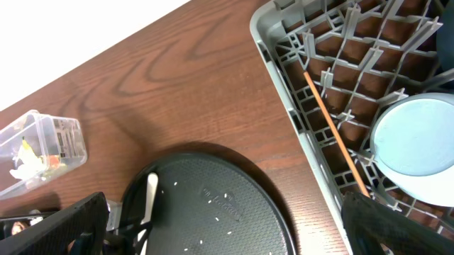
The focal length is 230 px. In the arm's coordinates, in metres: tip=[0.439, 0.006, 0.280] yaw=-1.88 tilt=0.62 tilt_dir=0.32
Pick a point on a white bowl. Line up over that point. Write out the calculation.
White bowl: pixel (412, 137)
Going straight down, the gripper lands at: (296, 159)
Offset right in the image ≈ 0.122 m
Offset up in the image ≈ 0.034 m
Image right, in the arm's axes = (cos(yaw), sin(yaw)) = (cos(-1.88), sin(-1.88)) = (-0.304, -0.953)
Image up, in the arm's axes = (-sin(yaw), cos(yaw)) = (0.953, -0.304)
Move = offset right · image right + offset up · image up = 0.122 · (-0.304, -0.953) + 0.034 · (0.953, -0.304) = (-0.005, -0.127) m
New position = tip + move = (0.439, 0.006) + (-0.005, -0.127) = (0.434, -0.121) m
Distance to move = √((-0.005)² + (-0.127)²) = 0.127 m
Lined up already (within 0.02 m)? 0.127 ≥ 0.02, so no
